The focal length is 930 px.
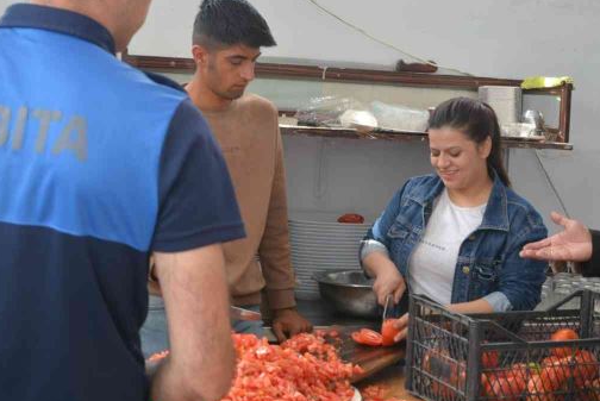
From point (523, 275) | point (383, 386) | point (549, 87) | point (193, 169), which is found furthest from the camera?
point (549, 87)

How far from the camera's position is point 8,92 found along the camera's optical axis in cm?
125

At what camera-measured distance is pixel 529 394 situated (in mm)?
2215

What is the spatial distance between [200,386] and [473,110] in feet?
7.17

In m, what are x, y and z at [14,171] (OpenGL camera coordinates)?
(-0.37, 0.04, -1.23)

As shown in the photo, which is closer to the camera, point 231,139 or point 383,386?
point 383,386

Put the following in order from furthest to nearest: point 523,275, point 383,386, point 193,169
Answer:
1. point 523,275
2. point 383,386
3. point 193,169

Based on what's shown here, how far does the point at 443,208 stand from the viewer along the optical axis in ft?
11.1

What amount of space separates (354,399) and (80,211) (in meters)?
1.30

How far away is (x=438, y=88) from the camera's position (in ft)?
16.4

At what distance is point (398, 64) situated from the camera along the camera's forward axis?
4988 mm

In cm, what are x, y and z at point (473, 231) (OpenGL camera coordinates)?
(60, -11, -323)

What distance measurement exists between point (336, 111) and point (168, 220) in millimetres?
3435

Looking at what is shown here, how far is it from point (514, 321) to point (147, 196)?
154 cm

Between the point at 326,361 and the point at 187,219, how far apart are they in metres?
1.40

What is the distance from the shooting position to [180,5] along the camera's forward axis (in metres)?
4.82

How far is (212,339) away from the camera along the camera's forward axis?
1323mm

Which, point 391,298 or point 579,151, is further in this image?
point 579,151

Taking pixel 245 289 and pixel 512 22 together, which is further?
pixel 512 22

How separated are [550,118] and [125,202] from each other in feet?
14.1

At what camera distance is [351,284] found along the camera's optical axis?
4.13 metres

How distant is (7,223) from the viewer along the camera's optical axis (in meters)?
1.22

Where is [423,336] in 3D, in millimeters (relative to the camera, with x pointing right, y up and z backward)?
(319, -350, -2411)
